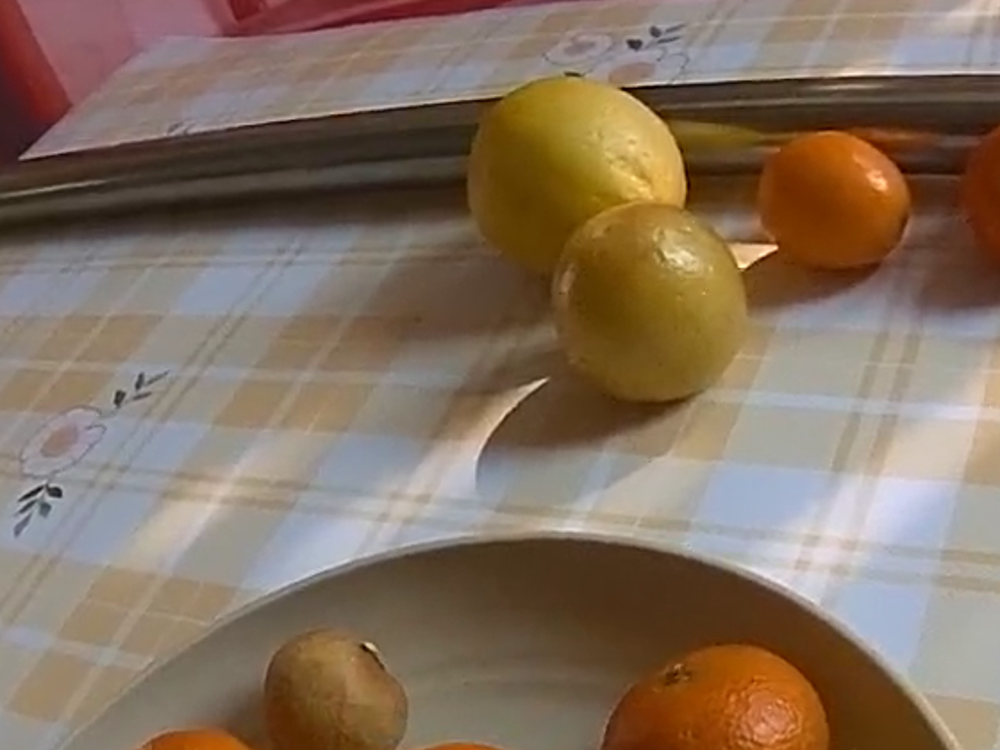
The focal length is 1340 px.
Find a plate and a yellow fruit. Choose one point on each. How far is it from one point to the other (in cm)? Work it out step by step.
Plate: at (508, 645), depth ≈ 26.4 cm
Yellow fruit: at (568, 152), depth ≈ 32.9 cm
Gap across the image ≈ 12.1 cm
Depth gap = 32.9 − 26.4 = 6.5 cm
Distance = √(gap across the image² + depth gap²) = √(12.1² + 6.5²) = 13.7 cm
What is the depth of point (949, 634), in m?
0.25
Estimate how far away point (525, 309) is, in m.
0.37
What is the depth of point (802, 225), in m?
0.32
